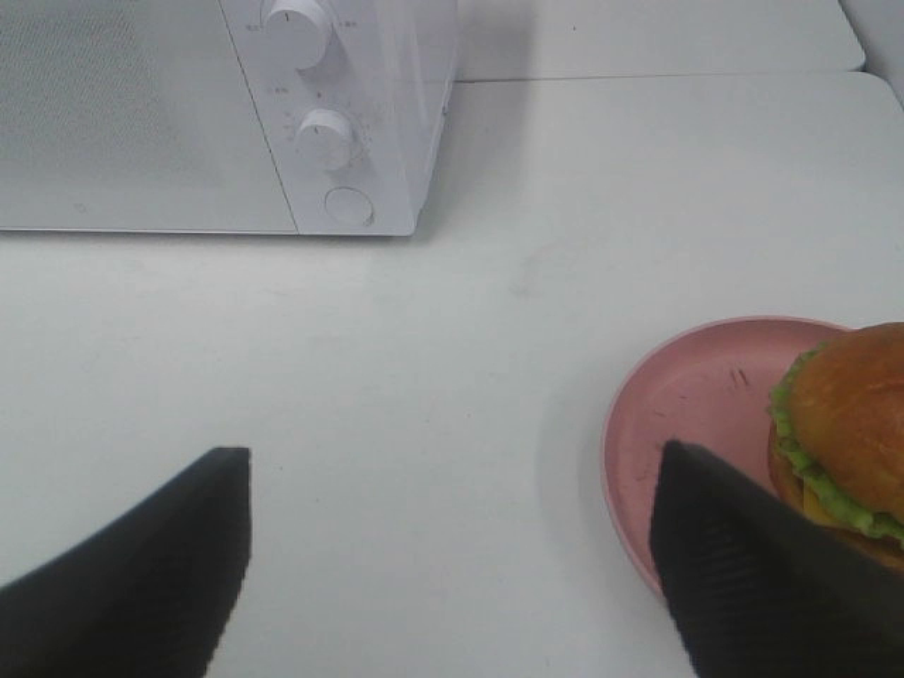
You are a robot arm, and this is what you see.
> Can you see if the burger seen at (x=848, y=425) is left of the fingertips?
No.
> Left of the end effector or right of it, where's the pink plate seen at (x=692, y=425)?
Hmm, right.
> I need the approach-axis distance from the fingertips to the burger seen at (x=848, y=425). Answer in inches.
6.6 in from the fingertips.
